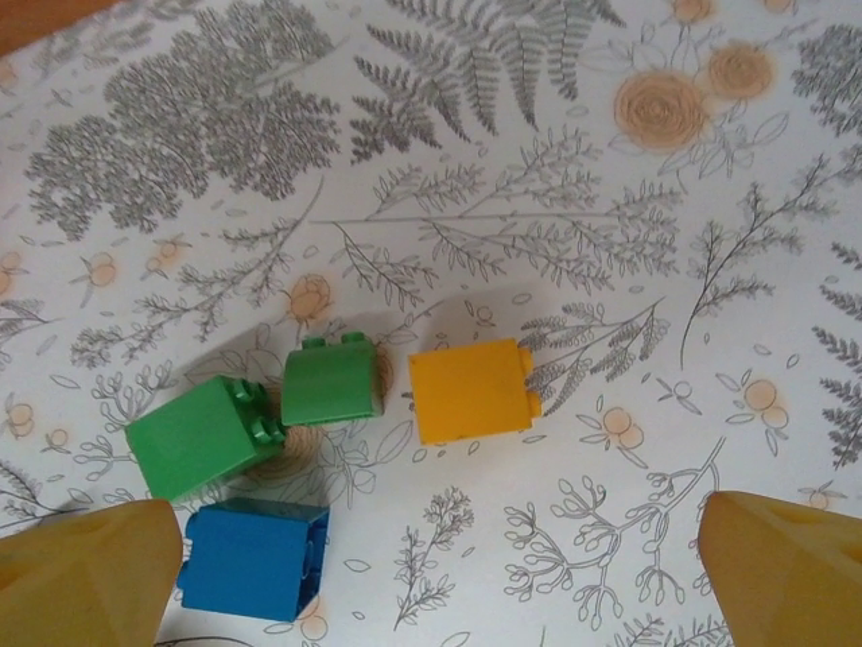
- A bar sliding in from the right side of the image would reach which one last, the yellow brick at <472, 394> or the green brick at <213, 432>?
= the green brick
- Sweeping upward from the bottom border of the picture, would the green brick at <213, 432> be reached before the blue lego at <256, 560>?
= no
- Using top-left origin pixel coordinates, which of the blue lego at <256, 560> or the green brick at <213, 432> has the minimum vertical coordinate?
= the green brick
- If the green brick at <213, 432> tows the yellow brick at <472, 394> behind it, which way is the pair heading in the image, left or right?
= left
